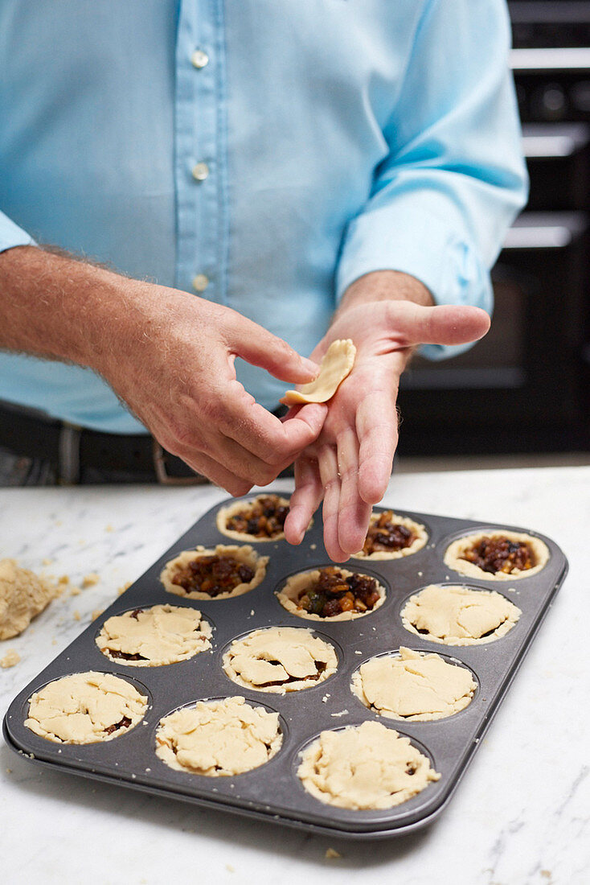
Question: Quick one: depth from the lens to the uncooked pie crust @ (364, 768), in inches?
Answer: 26.6 in

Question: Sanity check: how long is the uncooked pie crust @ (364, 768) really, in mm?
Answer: 74 mm

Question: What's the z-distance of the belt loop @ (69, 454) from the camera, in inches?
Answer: 40.8 in

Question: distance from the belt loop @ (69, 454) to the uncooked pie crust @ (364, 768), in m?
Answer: 0.453 m

